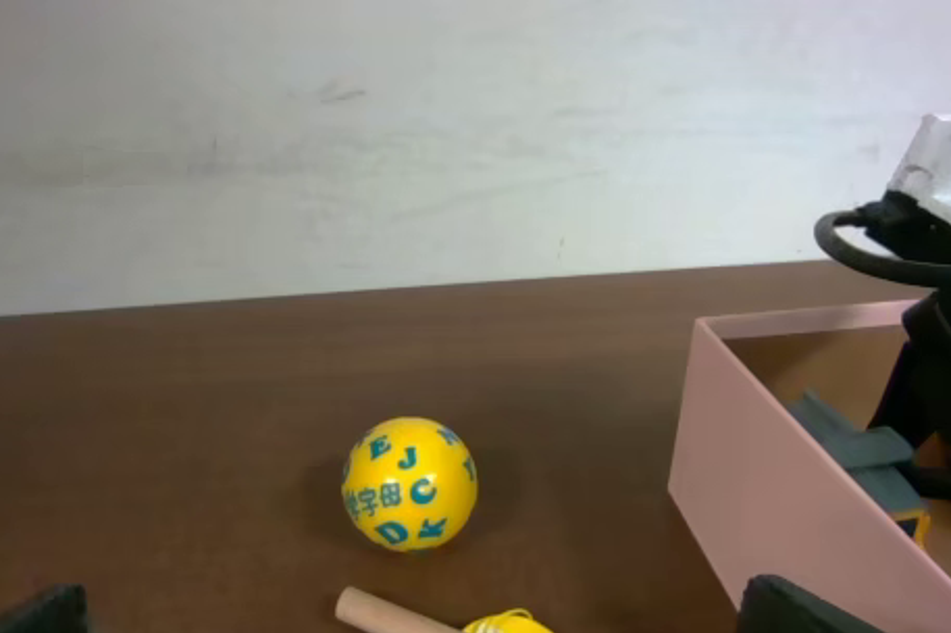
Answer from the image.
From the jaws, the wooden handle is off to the left as seen in the photo.
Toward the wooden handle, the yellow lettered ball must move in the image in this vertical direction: down.
